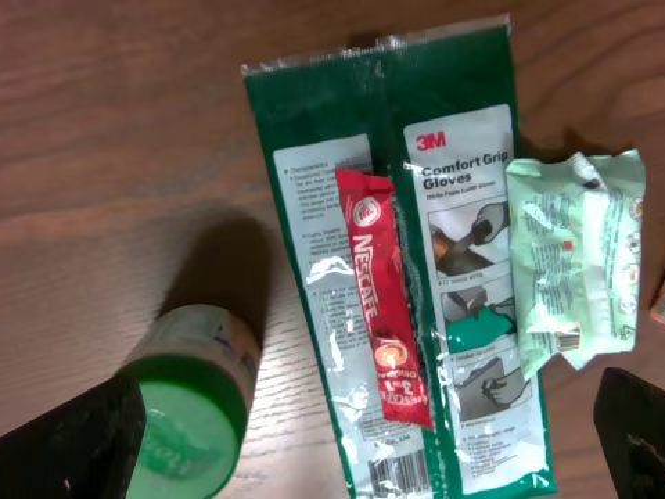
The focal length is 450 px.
For alignment with the green packet at (575, 196), would you move the gripper left or right? Use a full sentence.
In this image, the green packet at (575, 196) sits on the gripper's right.
The gripper tips — how far from the green-lidded jar? Give it in inches. Round it. Use a full sentence.
The green-lidded jar lies roughly 5 in from the fingertips.
How far ahead of the fingertips, in the direction they point, is the green packet at (575, 196)? Give it in inches. Round it. Use a full sentence.
Along the gripper's pointing direction, the green packet at (575, 196) lies ahead of the fingertips by 6 in.
